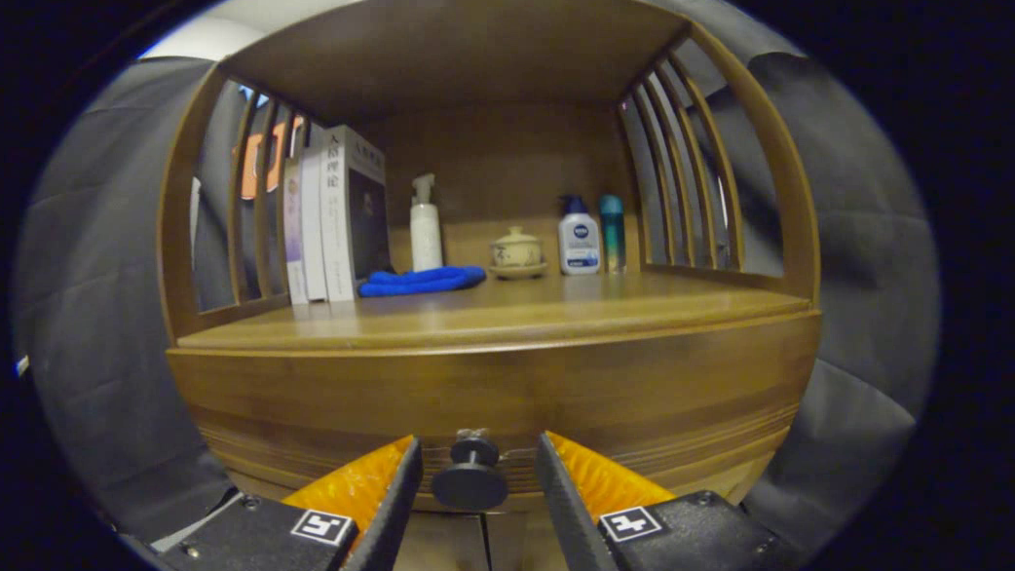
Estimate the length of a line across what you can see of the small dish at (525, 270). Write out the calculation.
Real span ≈ 7.2 cm
Opposite edges: (494, 273), (545, 269)
Span in the image = √((545 - 494)² + (273 - 269)²) = 51 px
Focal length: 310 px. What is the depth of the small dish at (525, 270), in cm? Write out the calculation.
Distance = focal length · real span / span in the image = 310 · 7.2 / 51 = 43.8 cm
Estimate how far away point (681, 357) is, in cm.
14.8
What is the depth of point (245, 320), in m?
0.269
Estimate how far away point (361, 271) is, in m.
0.390
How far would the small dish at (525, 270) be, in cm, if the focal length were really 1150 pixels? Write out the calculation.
Distance = focal length · real span / span in the image = 1150 · 7.2 / 51 = 162.4 cm
